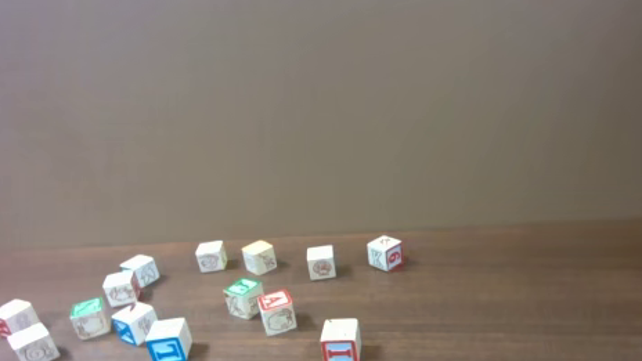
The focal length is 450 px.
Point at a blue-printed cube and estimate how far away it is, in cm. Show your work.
Location: (136, 317)
Endpoints: (117, 334), (155, 315)
Size in the image = √((155 - 117)² + (334 - 315)²) = 42 px
Actual size ≈ 4.1 cm
Depth = focal length × actual size / size in the image = 450 × 4.1 / 42 = 43.9 cm
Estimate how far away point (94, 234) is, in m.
0.694
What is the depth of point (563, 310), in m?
0.424
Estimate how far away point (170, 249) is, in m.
0.655
